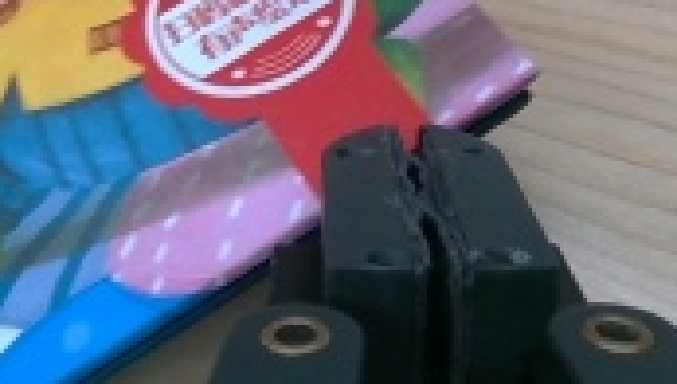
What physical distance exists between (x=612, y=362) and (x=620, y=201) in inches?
2.84

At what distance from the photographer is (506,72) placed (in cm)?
10.9

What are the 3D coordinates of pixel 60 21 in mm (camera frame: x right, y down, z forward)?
(-41, -25, 125)

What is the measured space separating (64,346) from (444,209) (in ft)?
0.167

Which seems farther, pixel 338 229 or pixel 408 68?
pixel 408 68

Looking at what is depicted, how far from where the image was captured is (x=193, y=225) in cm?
10.8

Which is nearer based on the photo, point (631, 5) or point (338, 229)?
point (338, 229)

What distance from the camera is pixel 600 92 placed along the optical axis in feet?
0.459

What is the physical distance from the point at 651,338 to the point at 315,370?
0.087ft

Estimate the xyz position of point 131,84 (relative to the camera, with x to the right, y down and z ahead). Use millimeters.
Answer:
(-29, -15, 118)

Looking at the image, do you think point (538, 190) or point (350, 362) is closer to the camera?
point (350, 362)

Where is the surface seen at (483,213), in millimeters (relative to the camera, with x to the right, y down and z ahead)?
(13, 2, 79)

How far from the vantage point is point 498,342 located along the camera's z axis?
73 millimetres

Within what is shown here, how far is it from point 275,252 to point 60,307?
29mm

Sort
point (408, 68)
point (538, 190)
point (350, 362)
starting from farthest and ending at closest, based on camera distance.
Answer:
1. point (538, 190)
2. point (408, 68)
3. point (350, 362)

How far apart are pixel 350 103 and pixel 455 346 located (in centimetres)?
4.6

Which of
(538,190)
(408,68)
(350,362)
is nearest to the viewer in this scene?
(350,362)

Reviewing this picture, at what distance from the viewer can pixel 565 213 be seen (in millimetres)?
132

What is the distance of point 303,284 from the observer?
0.086 m

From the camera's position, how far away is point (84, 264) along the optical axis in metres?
0.108

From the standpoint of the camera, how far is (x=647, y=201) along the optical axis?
0.429ft

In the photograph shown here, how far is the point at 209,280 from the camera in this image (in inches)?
4.10
